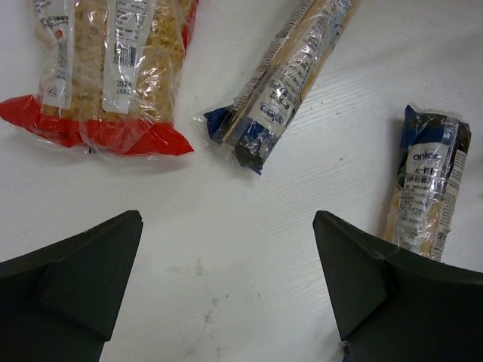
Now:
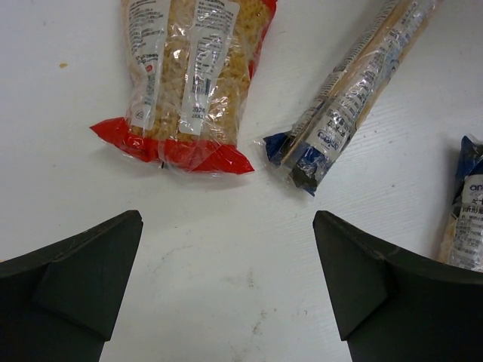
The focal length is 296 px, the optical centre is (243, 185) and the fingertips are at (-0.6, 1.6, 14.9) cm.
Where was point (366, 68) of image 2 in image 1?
[309, 33]
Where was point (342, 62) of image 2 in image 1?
[284, 27]
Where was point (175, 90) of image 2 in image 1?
[94, 61]
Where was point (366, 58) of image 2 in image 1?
[309, 22]
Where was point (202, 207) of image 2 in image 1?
[140, 193]
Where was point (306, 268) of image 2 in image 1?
[257, 250]
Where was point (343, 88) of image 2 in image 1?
[286, 56]
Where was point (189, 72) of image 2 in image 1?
[109, 39]
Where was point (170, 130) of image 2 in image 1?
[93, 109]
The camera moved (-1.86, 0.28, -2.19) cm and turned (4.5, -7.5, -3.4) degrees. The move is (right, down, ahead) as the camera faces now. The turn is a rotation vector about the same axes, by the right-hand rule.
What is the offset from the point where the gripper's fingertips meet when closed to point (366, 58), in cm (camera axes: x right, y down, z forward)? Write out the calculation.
Match in image 1: (309, 22)
Lens distortion: small
With the camera's turn undone = (309, 22) rotated by (-4.5, 7.5, 3.4) degrees = (357, 51)
Shift in x = 357 − 366 = -9 px, too small to triangulate
Estimated depth ≈ 29.0 cm
Right of the camera ≈ 12.2 cm
Down from the camera ≈ -12.6 cm
From the fingertips = (right, down, depth) − fingertips = (12.2, -12.6, 29.0) − (-0.6, 1.6, 14.9) = (12.8, -14.2, 14.1) cm
Between the fingers? no
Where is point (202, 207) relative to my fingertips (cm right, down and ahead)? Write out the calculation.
Match in image 1: (140, 193)
Lens distortion: small
With the camera's turn undone = (140, 193) rotated by (-4.5, 7.5, 3.4) degrees = (180, 211)
Shift in x = 180 − 202 = -22 px
Pixels from centre = 180 − 243 = -63 px
Depth = (focal length × move right − pixels from centre × move ahead) / shift = (296 × (-1.86) − (-63) × (-2.19)) / (-22) = (-550.56 − 137.97) / (-22) = -688.53 / (-22) = 31.3 cm
Right of the camera = (x − centre x) × depth / focal length = (202 − 243) × 31.3 / 296 = -4.3 cm
Down from the camera = (y − centre y) × depth / focal length = (207 − 185) × 31.3 / 296 = 2.3 cm
From the fingertips = (right, down, depth) − fingertips = (-4.3, 2.3, 31.3) − (-0.6, 1.6, 14.9) = (-3.7, 0.7, 16.4) cm
Between the fingers? no
